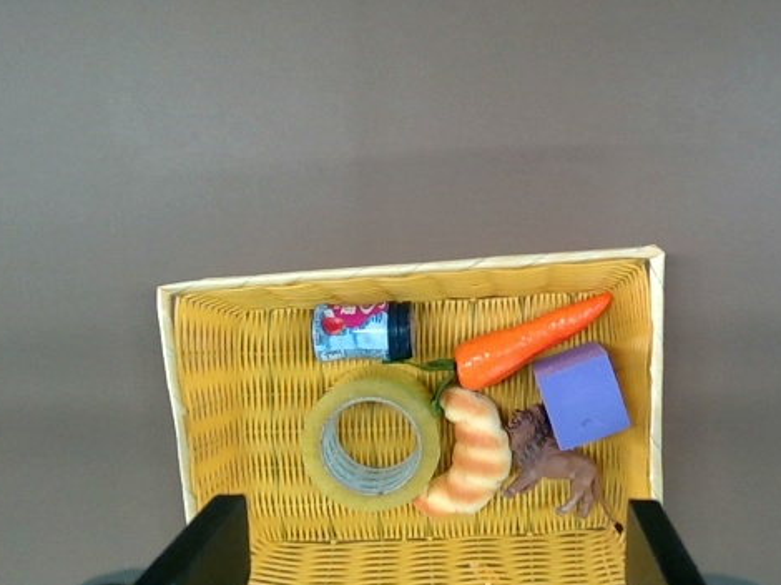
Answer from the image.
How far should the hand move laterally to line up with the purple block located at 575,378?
Close to 3 in right.

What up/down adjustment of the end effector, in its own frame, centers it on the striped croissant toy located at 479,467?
Move the gripper 5 in down.

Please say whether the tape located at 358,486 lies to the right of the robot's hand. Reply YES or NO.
NO

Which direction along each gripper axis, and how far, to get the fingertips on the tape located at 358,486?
Go 4 in left, 6 in down and 14 in forward.

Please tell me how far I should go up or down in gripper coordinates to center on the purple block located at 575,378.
Go 2 in down.

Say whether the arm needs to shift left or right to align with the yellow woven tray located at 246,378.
Left.

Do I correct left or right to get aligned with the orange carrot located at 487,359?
Right!

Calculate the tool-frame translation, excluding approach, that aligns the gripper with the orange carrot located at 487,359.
Shift 1 in right and 2 in down.

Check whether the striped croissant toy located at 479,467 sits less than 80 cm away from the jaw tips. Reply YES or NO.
YES

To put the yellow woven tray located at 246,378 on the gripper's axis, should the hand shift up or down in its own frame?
You'd move down.

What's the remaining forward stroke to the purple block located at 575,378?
About 13 in, forward only.

